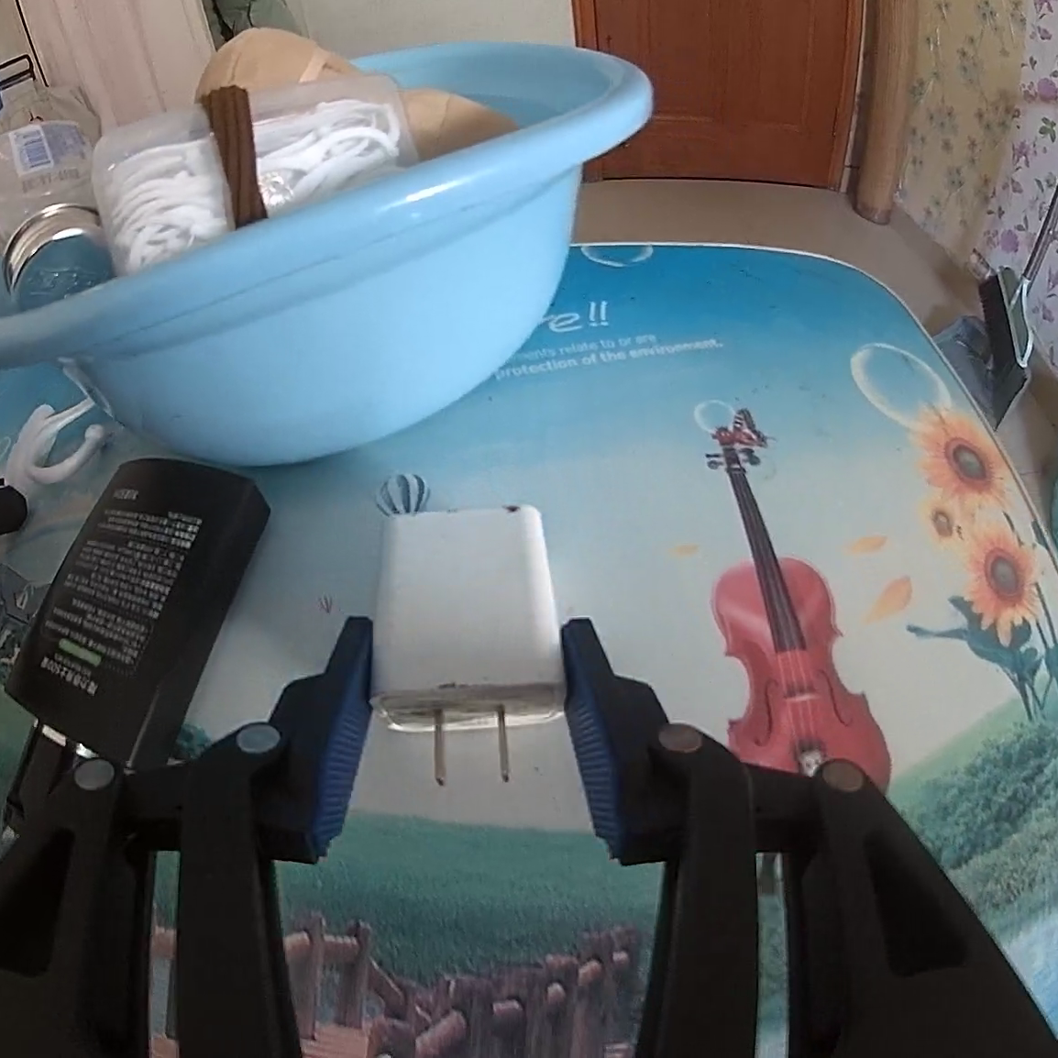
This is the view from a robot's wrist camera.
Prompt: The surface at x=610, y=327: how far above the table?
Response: 0.000 m.

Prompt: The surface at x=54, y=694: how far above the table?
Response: 0.023 m.

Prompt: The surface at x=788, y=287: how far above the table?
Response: 0.000 m.

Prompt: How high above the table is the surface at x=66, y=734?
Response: 0.022 m.

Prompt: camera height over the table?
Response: 0.127 m.

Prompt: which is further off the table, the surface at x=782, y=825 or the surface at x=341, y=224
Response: The surface at x=341, y=224.

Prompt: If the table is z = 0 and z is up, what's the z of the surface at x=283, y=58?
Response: 0.116 m.

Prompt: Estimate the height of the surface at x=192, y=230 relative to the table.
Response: 0.088 m.

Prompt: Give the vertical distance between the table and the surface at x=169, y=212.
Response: 0.094 m.

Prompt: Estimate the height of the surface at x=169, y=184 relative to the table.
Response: 0.099 m.

